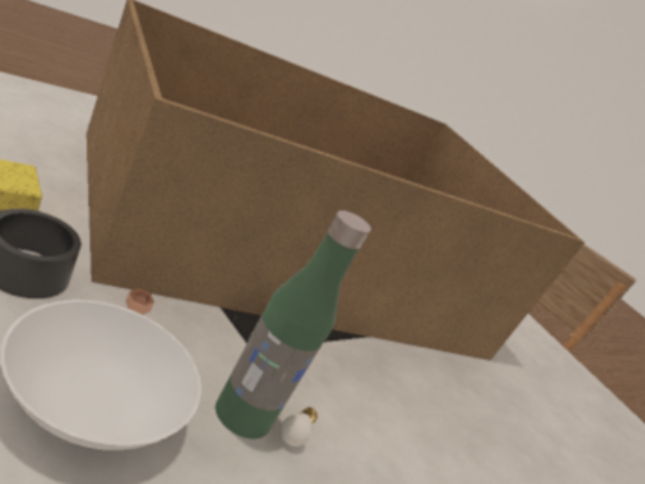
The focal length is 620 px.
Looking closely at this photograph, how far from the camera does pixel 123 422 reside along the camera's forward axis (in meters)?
0.514

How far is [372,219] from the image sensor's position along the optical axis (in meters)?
0.736

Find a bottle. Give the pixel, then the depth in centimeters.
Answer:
[289, 334], 52.4 centimeters

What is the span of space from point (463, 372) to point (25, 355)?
1.958 ft

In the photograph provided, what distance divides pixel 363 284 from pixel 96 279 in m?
0.325

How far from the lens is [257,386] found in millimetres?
548

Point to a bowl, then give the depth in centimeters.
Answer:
(99, 374), 54.8 centimeters

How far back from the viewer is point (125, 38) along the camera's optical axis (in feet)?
2.689

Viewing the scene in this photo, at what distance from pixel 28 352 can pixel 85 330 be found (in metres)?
0.063

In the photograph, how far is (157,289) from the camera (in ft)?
2.276

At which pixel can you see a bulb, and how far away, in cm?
[298,427], 58.2 cm

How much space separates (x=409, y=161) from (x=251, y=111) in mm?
327

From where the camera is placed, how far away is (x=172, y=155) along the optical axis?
61.2cm

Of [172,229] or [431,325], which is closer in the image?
[172,229]

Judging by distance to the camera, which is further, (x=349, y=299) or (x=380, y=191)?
(x=349, y=299)

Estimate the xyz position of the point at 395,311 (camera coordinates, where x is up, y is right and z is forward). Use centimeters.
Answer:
(-9.3, 9.5, 83.4)

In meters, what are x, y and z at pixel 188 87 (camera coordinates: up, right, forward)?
(0.244, -0.211, 0.980)

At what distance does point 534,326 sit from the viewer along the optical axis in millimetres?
1157

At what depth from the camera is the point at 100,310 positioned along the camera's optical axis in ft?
1.862
